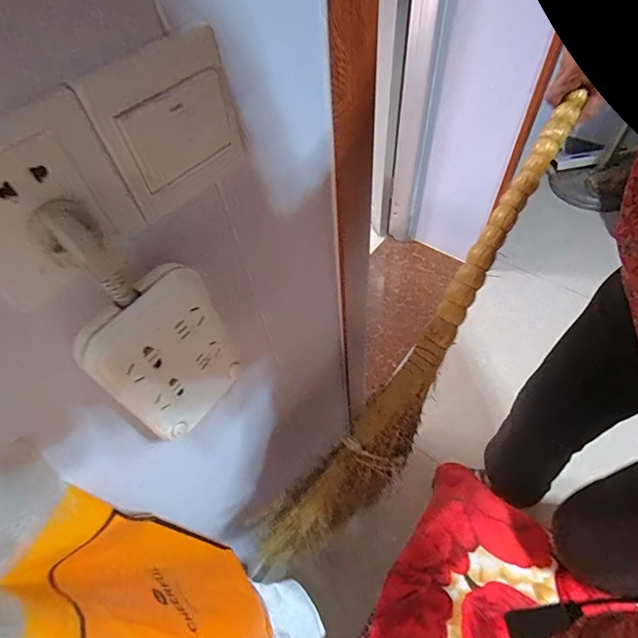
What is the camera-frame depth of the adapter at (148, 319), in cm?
26.4
